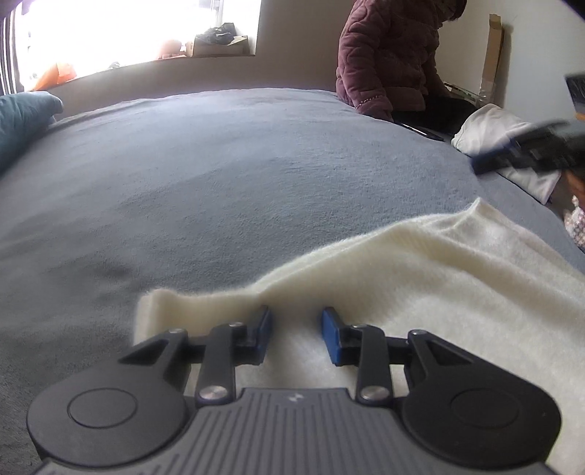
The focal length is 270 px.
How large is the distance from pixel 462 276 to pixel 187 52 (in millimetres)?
1857

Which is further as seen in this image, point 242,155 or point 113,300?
point 242,155

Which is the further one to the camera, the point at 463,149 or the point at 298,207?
the point at 463,149

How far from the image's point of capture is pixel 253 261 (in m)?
0.210

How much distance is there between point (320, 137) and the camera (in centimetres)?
46.3

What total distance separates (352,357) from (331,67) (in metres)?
1.961

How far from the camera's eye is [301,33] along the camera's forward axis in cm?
134.5

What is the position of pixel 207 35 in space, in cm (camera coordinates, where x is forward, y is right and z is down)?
(124.4, -54.5, -132.5)

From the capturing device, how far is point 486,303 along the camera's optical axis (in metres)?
0.169

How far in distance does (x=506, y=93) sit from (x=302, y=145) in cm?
203.8

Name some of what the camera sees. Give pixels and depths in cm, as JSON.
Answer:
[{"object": "grey bed sheet", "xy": [219, 175], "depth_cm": 31.2}, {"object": "cream knitted garment", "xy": [421, 278], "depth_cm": 18.2}, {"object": "maroon quilted jacket", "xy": [388, 55], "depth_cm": 71.6}, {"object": "white pillow", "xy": [494, 135], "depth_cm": 52.6}]

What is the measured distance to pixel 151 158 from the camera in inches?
13.52

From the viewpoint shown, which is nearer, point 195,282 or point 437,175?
point 195,282

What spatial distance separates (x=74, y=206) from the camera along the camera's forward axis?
24.2cm

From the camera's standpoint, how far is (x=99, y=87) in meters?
0.966

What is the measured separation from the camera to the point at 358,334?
10.2 cm

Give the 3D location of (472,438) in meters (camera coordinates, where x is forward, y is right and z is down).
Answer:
(0.040, 0.039, 0.041)

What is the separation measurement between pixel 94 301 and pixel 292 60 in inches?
70.30
